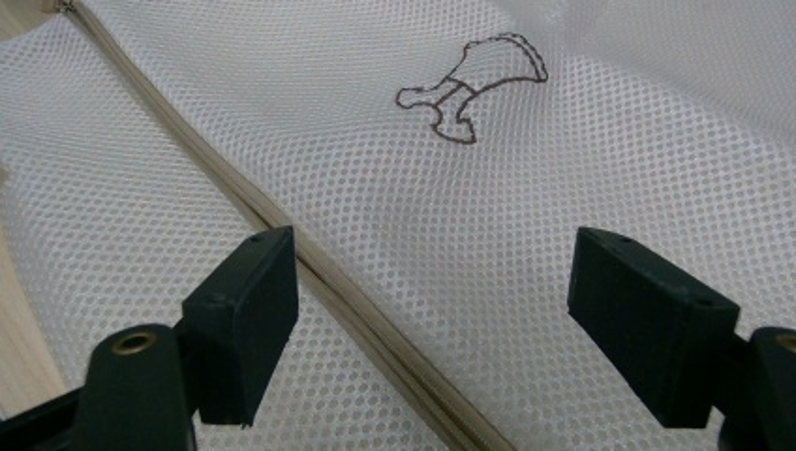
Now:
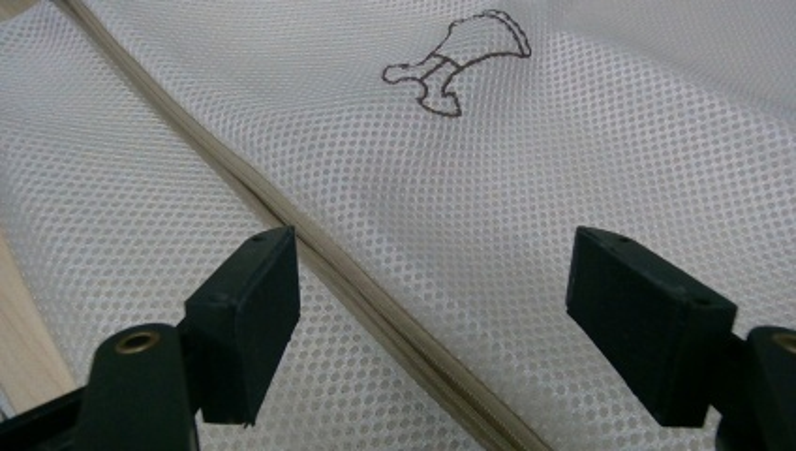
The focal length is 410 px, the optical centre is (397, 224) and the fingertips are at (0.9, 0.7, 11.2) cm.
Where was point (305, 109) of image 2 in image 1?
[317, 134]
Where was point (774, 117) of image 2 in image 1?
[785, 144]
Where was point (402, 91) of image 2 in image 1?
[416, 116]
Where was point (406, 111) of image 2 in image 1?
[420, 138]
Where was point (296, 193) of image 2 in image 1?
[306, 222]
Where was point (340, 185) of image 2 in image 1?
[351, 214]
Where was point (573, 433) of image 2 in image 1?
out of view
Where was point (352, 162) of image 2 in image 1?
[363, 191]
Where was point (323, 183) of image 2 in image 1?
[334, 212]
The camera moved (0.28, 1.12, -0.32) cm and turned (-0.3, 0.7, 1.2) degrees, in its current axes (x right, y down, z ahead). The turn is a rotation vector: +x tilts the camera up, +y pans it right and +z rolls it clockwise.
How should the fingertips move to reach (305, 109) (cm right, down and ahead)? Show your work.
Same point in image 1: (317, 134)
Lens distortion: small
With the camera's turn undone = (317, 134) rotated by (0.3, -0.7, -1.2) degrees = (310, 133)
Shift in y = 133 - 109 = 24 px
Pixels from centre = 133 - 224 = -91 px
Depth = (focal length × move down - pixels from centre × move ahead) / shift = (410 × 1.12 - (-91) × (-0.32)) / 24 = (459.2 - 29.12) / 24 = 430.08 / 24 = 17.9 cm
Right of the camera = (x - centre x) × depth / focal length = (305 - 397) × 17.9 / 410 = -4.0 cm
Down from the camera = (y - centre y) × depth / focal length = (109 - 224) × 17.9 / 410 = -5.0 cm
Offset = (right, down, depth) - fingertips = (-4.0, -5.0, 17.9) - (0.9, 0.7, 11.2) = (-4.9, -5.7, 6.7) cm
Between the fingers? no
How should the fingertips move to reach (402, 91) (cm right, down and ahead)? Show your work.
Same point in image 1: (416, 116)
Lens distortion: small
With the camera's turn undone = (416, 116) rotated by (0.3, -0.7, -1.2) degrees = (409, 113)
Shift in y = 113 - 91 = 22 px
Pixels from centre = 113 - 224 = -111 px
Depth = (focal length × move down - pixels from centre × move ahead) / shift = (410 × 1.12 - (-111) × (-0.32)) / 22 = (459.2 - 35.52) / 22 = 423.68 / 22 = 19.3 cm
Right of the camera = (x - centre x) × depth / focal length = (402 - 397) × 19.3 / 410 = 0.2 cm
Down from the camera = (y - centre y) × depth / focal length = (91 - 224) × 19.3 / 410 = -6.3 cm
Offset = (right, down, depth) - fingertips = (0.2, -6.3, 19.3) - (0.9, 0.7, 11.2) = (-0.7, -7.0, 8.1) cm
Between the fingers? no
